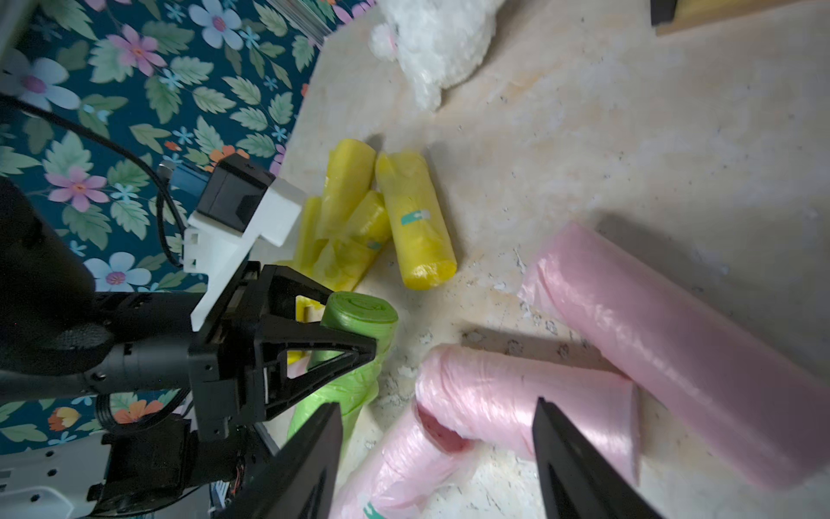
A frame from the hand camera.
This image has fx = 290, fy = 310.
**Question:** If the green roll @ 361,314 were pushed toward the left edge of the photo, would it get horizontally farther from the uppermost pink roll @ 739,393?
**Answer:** yes

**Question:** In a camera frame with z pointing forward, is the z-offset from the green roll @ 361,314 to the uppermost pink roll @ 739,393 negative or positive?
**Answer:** negative

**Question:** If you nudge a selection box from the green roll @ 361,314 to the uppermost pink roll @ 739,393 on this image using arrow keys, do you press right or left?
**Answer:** right

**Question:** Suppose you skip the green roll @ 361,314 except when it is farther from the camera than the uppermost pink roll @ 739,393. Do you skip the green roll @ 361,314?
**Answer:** no

